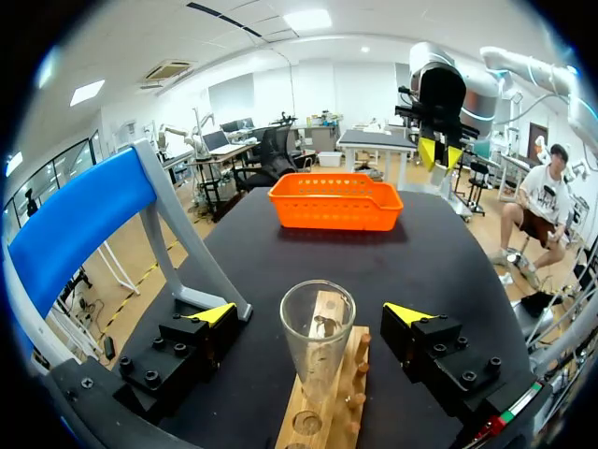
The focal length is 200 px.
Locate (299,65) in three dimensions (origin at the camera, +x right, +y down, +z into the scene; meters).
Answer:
(-0.212, -4.172, 3.612)

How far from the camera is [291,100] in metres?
4.29

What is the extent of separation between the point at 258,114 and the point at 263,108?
25.1 centimetres

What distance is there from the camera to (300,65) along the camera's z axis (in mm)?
3609

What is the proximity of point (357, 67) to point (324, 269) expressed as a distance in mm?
5209

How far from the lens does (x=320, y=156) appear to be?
3.43 m

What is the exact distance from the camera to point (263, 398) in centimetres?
17.2

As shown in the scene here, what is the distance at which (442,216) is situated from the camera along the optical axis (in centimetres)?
46.5

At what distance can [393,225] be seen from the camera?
444 millimetres

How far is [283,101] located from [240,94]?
1355 millimetres

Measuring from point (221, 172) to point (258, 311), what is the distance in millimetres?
2921

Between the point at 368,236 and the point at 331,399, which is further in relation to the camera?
the point at 368,236

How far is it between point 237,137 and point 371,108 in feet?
11.35

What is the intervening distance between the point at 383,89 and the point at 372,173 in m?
3.36

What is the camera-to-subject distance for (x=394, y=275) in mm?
320

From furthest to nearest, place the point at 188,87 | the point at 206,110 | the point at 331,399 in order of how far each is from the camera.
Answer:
the point at 206,110 → the point at 188,87 → the point at 331,399

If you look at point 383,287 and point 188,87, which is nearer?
point 383,287

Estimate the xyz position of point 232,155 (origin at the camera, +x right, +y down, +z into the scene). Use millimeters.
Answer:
(-736, -760, 1724)

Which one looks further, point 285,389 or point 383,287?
point 383,287

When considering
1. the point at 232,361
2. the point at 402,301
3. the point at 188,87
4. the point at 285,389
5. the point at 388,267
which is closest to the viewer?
the point at 285,389

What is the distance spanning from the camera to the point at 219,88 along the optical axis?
4.27m

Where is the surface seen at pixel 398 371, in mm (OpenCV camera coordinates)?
(113, 172, 184)

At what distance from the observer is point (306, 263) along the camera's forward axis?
0.37 metres
